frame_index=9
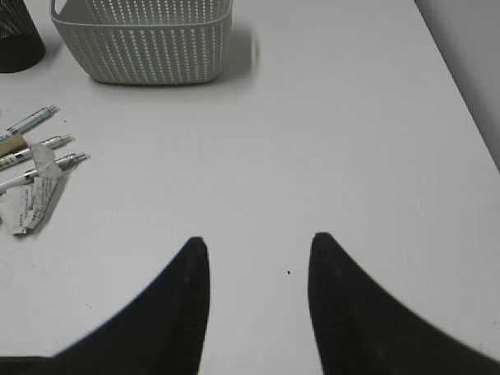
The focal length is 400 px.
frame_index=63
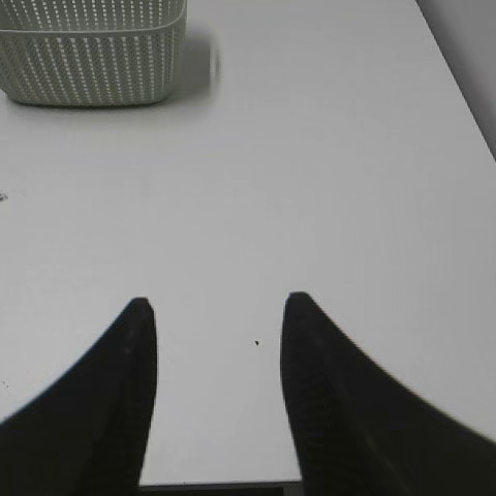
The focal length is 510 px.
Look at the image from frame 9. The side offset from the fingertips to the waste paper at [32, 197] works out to 222 mm left.
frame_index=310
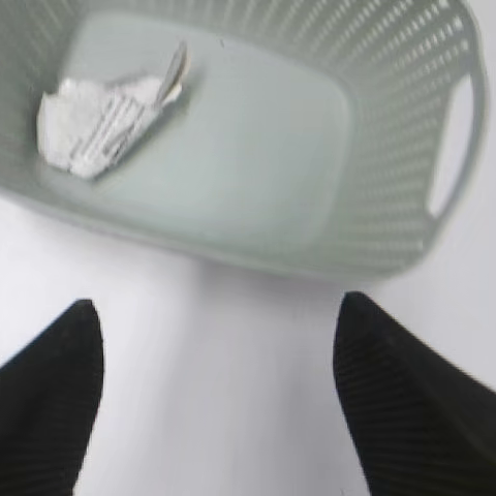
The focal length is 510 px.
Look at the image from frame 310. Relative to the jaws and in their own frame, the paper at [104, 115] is 58 mm left, 17 mm up and 170 mm forward.
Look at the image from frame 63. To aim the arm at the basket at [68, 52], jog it 129 mm left and 29 mm up.
